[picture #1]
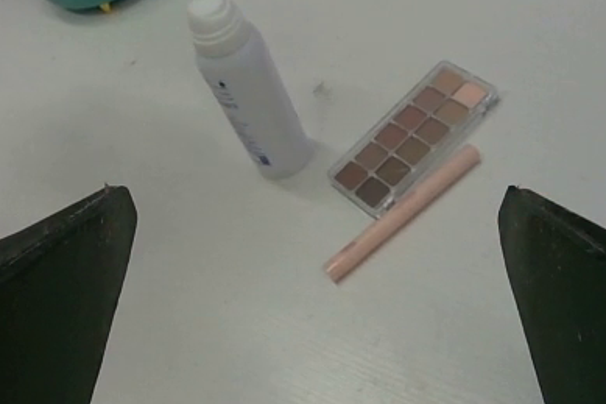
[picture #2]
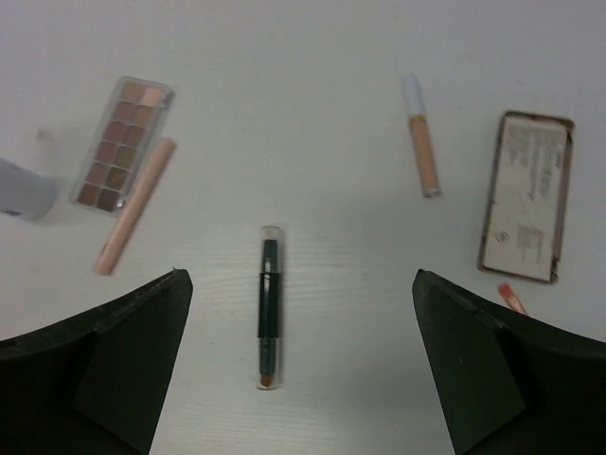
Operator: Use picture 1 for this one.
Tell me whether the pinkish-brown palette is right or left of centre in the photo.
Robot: right
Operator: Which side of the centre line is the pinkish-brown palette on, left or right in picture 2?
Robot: left
